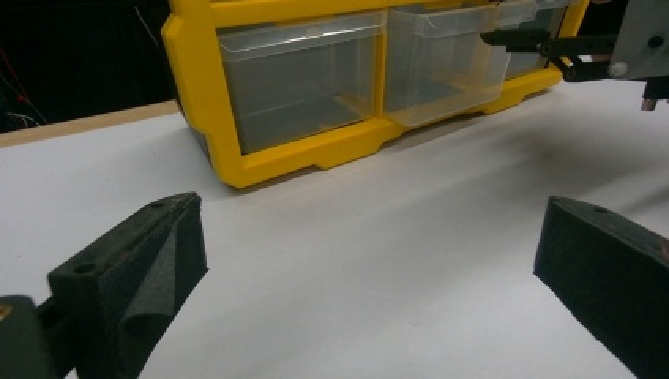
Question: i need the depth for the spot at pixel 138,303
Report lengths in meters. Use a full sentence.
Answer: The camera is separated from the spot at pixel 138,303 by 0.067 m.

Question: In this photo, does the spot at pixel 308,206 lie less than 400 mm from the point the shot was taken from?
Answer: Yes

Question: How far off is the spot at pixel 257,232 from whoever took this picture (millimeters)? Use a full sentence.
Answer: Looking through the camera, the spot at pixel 257,232 is about 212 mm away.

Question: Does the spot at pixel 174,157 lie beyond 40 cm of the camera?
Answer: No

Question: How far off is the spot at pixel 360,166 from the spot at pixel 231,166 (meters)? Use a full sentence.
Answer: The spot at pixel 360,166 lies at a distance from the spot at pixel 231,166 of about 0.101 m.

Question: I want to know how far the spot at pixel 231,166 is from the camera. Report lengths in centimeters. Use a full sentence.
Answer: The spot at pixel 231,166 appears at a camera distance of 22.7 cm.

